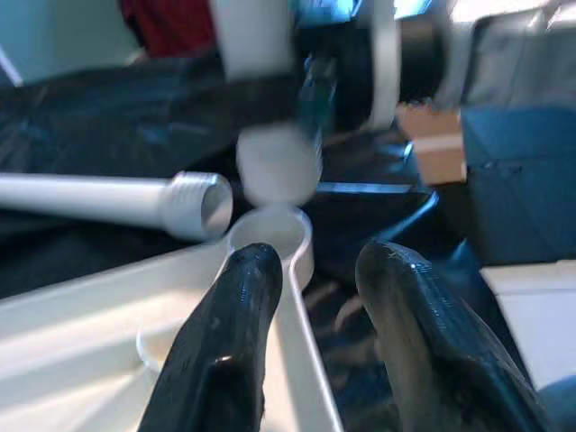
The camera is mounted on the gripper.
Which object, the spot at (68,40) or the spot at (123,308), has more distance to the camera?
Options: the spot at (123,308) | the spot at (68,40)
the spot at (68,40)
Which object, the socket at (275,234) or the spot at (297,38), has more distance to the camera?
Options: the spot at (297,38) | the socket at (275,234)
the socket at (275,234)
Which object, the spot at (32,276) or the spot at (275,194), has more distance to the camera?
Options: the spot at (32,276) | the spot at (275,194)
the spot at (32,276)
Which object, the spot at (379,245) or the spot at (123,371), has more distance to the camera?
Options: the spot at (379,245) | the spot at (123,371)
the spot at (123,371)
